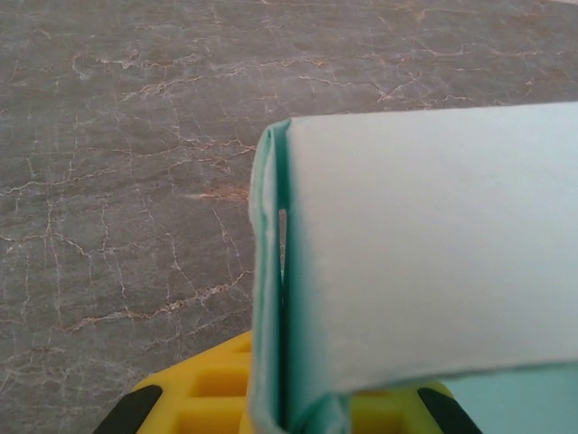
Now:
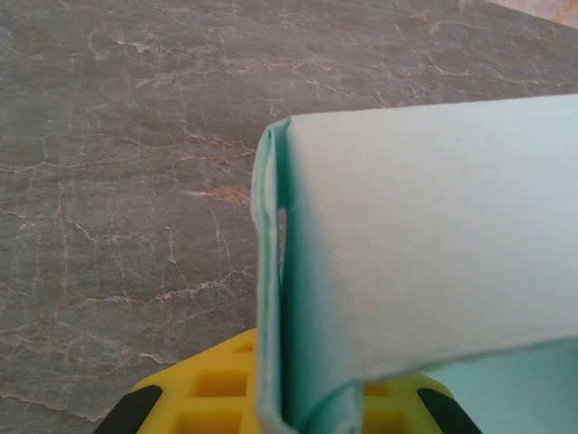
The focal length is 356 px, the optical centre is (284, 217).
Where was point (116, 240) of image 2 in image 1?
[112, 252]
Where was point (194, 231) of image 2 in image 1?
[198, 235]
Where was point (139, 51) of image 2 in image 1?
[124, 67]
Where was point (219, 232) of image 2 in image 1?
[224, 233]
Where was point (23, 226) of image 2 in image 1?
[9, 249]
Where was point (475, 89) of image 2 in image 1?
[473, 66]
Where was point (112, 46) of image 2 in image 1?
[96, 66]
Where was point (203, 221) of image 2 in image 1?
[206, 222]
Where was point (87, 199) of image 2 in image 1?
[78, 214]
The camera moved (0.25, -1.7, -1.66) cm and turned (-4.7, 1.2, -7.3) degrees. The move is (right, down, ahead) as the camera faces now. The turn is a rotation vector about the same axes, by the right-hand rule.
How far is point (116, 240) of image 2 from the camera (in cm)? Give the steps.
Match in image 1: (112, 252)
Lens distortion: small
Without the rotation = (112, 252) rotated by (4.7, -1.2, 7.3) degrees = (102, 200)
Shift in y = 200 − 240 = -40 px
Pixels from centre = 200 − 217 = -17 px
Depth = (focal length × move down − pixels from centre × move ahead) ÷ shift = (356 × (-1.7) − (-17) × (-1.66)) ÷ (-40) = (-605.2 − 28.22) ÷ (-40) = -633.42 ÷ (-40) = 15.8 cm
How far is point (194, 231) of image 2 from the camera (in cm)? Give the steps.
Match in image 1: (198, 235)
Lens distortion: small
Without the rotation = (198, 235) rotated by (4.7, -1.2, 7.3) degrees = (190, 194)
Shift in y = 194 − 231 = -37 px
Pixels from centre = 194 − 217 = -23 px
Depth = (focal length × move down − pixels from centre × move ahead) ÷ shift = (356 × (-1.7) − (-23) × (-1.66)) ÷ (-37) = (-605.2 − 38.18) ÷ (-37) = -643.38 ÷ (-37) = 17.4 cm
